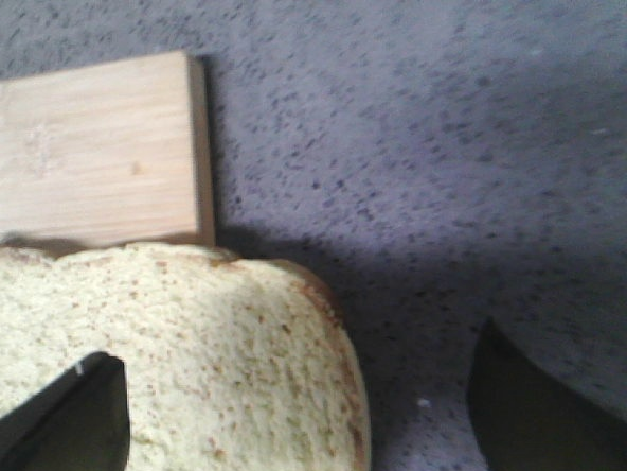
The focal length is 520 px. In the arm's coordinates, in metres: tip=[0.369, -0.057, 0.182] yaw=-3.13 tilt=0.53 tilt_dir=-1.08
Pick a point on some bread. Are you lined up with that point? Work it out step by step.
Bread: pixel (249, 408)
Going straight down, the gripper lands at: (330, 364)
Error right in the picture ≈ -0.024 m
Error up in the picture ≈ -0.014 m
Picture right, in the arm's axes = (cos(yaw), sin(yaw)) = (cos(-3.13), sin(-3.13)) = (-1.000, -0.012)
Picture up, in the arm's axes = (-sin(yaw), cos(yaw)) = (0.012, -1.000)
Move = error right × picture right + error up × picture up = -0.024 × (-1.000, -0.012) + (-0.014) × (0.012, -1.000) = (0.024, 0.014) m
New position = tip + move = (0.369, -0.057) + (0.024, 0.014) = (0.393, -0.043) m
Distance to move = √(0.024² + 0.014²) = 0.028 m
Lined up (within 0.02 m)? 0.028 ≥ 0.02, so no
